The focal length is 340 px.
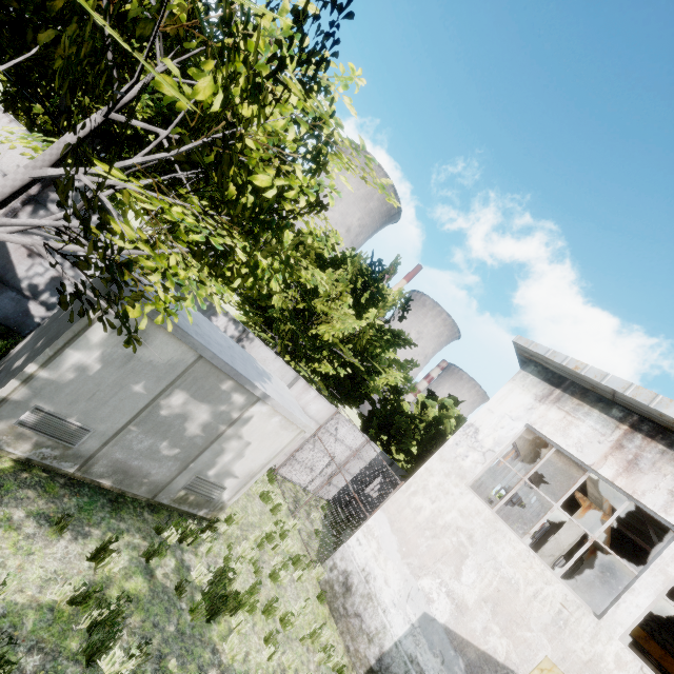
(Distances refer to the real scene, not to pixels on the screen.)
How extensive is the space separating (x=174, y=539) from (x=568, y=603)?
8693 millimetres

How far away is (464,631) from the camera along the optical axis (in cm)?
809

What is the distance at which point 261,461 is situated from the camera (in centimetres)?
842

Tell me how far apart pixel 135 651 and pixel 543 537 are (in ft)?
83.7

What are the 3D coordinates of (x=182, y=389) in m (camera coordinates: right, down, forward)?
(-3.01, 1.02, 6.57)

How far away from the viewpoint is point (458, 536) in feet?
30.5

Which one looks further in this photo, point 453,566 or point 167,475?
point 453,566

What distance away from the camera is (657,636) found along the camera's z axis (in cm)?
3534

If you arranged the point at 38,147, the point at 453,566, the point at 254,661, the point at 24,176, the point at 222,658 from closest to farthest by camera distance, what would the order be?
the point at 24,176, the point at 38,147, the point at 222,658, the point at 254,661, the point at 453,566

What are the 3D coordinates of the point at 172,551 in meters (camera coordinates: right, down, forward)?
(-3.37, 4.38, 6.89)

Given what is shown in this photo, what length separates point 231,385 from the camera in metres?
7.06

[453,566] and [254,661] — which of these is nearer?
[254,661]

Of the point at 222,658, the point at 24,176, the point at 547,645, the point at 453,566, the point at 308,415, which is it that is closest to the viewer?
the point at 24,176

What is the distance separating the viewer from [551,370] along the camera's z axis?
10.7 metres

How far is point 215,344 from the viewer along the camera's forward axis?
23.1ft

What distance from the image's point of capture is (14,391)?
5.26 meters

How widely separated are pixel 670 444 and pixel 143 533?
12097mm

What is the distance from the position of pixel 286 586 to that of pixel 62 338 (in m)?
8.25

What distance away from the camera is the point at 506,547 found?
864 cm

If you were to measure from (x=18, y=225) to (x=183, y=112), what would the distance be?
2.63m

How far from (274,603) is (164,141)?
32.0 feet

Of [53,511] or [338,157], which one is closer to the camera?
[338,157]

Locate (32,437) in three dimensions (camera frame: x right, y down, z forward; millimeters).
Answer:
(-5131, 1693, 5672)
